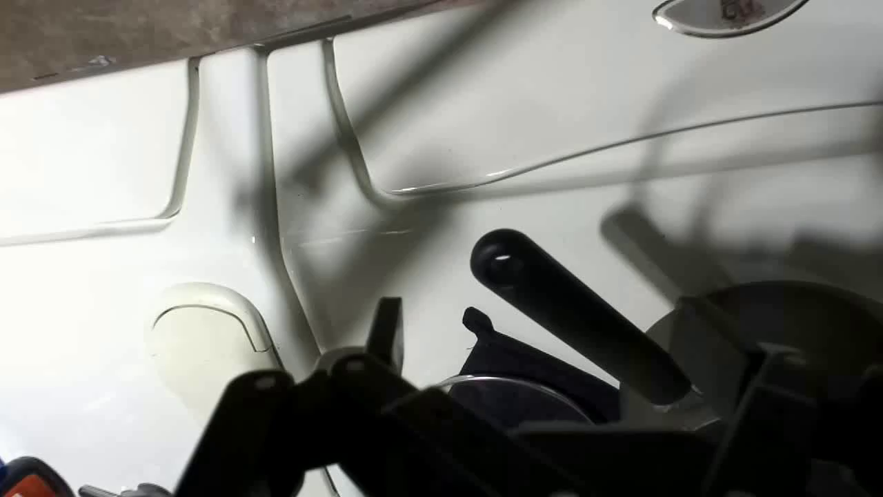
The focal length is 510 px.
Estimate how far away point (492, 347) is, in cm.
40.2
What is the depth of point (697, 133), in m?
0.309
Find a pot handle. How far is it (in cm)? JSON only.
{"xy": [572, 314], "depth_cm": 22.4}
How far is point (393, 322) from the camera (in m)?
0.136
